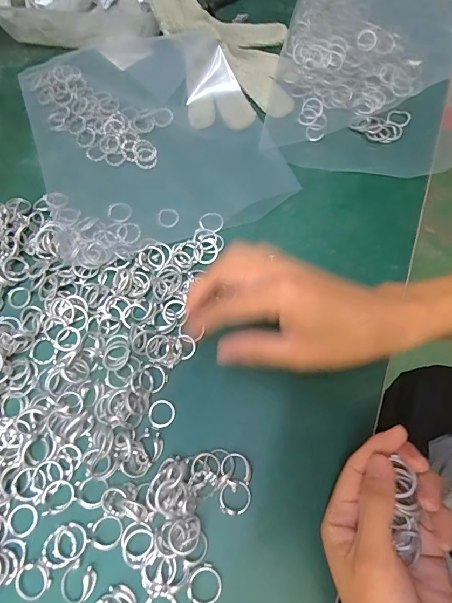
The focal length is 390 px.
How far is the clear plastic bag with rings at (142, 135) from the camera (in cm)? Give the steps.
Opposite edges: (60, 252), (300, 184)
Real size ≈ 25.3 cm
Size in the image = √((300 - 60)² + (252 - 184)²) = 249 px
Distance = focal length × real size / size in the image = 390 × 25.3 / 249 = 39.6 cm
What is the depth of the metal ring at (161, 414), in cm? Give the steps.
Opposite edges: (161, 399), (161, 429)
Real size ≈ 2.3 cm
Size in the image = 429 - 399 = 30 px
Distance = focal length × real size / size in the image = 390 × 2.3 / 30 = 29.9 cm
